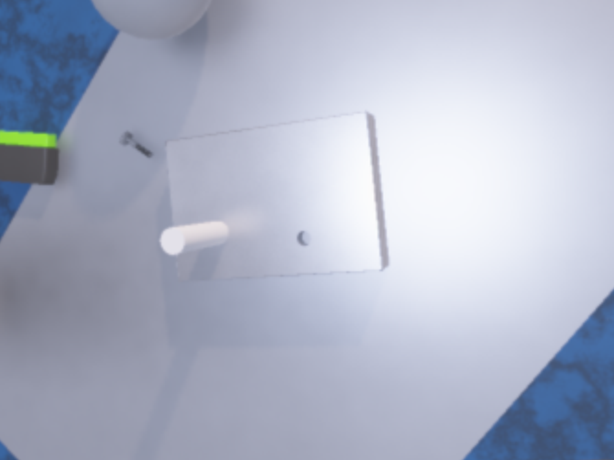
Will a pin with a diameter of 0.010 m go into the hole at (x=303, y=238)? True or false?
false

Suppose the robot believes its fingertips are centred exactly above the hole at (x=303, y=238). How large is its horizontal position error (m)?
0.048 m

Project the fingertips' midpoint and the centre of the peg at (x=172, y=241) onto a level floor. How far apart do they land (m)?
0.083 m

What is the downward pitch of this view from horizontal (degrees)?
74 degrees

